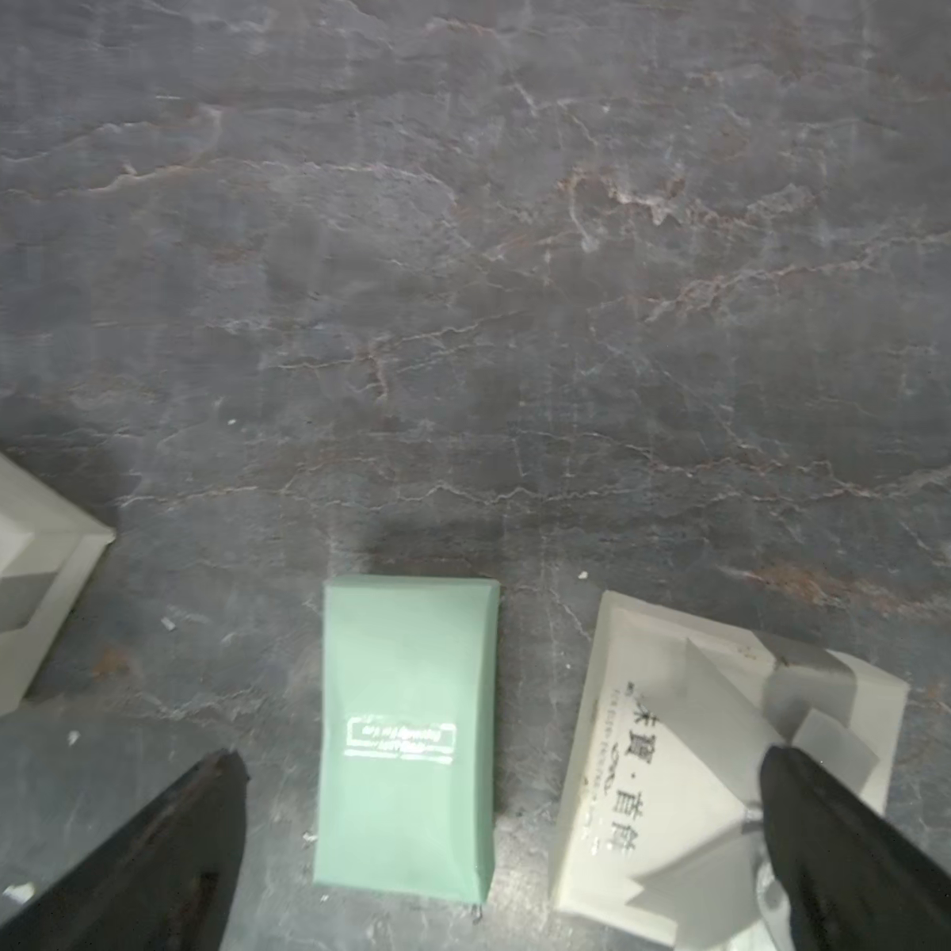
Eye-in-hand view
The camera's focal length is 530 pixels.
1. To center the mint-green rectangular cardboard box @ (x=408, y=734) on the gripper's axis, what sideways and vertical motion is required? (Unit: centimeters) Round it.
Left: 3 centimetres, then down: 4 centimetres.
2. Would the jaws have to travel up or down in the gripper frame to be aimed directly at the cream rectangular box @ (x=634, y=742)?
Down.
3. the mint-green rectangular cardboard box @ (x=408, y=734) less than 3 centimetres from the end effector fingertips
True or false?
False.
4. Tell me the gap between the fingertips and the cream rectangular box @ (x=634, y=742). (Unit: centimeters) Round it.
Roughly 5 centimetres.
